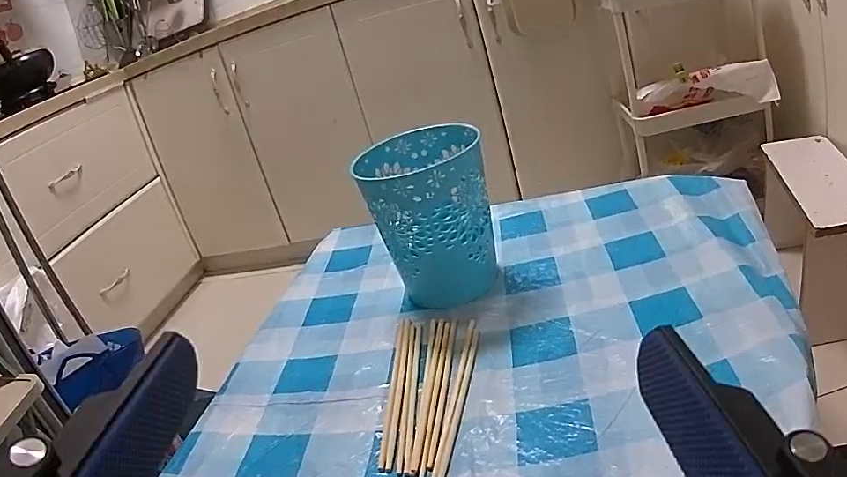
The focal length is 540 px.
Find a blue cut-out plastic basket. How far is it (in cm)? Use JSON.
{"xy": [421, 182], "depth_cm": 48.8}
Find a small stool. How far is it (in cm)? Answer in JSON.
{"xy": [822, 202], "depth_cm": 75.2}
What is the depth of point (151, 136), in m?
1.65
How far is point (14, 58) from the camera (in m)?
1.31
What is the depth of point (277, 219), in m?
1.70
